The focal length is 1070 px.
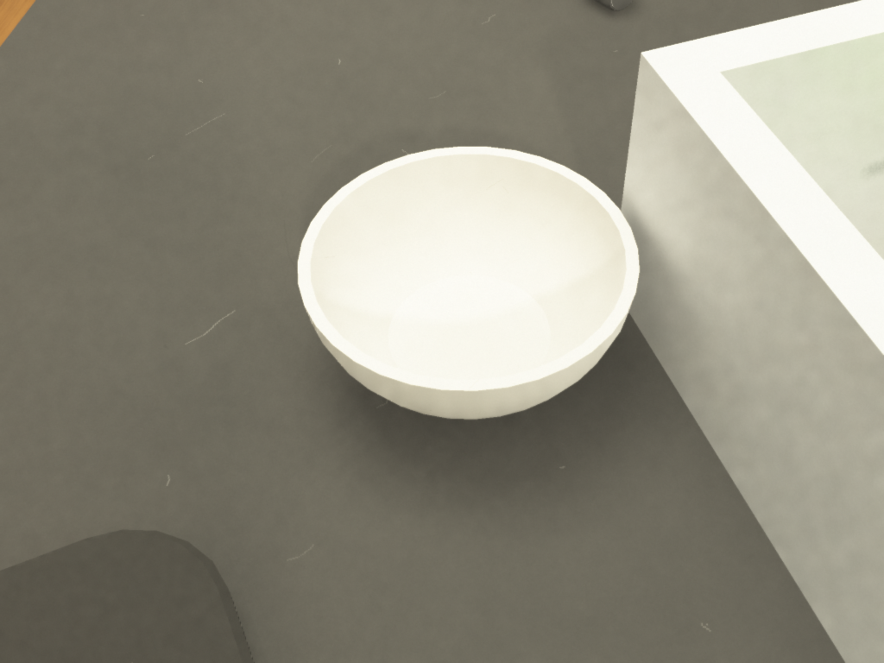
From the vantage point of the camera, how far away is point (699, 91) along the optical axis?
0.745 feet

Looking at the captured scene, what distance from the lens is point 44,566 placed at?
23.1 centimetres

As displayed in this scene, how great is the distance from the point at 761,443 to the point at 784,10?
0.207m

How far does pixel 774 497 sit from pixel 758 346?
3.6 centimetres

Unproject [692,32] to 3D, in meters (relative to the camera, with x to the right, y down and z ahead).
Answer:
(0.087, -0.104, 0.371)

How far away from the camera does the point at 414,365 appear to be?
27.2cm

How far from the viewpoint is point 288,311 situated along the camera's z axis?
11.46 inches

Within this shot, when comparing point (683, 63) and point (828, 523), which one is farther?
point (683, 63)

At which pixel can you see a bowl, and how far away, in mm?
[468, 280], 291 mm

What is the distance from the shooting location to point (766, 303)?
0.213 meters

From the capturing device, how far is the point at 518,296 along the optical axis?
11.28 inches

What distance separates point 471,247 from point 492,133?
61 millimetres

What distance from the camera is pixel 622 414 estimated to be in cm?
26.5

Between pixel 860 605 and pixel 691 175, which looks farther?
pixel 691 175

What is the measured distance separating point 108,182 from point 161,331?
0.067 m

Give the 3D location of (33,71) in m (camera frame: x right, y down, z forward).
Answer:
(-0.141, -0.090, 0.368)

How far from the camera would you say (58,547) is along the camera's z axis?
0.245 metres
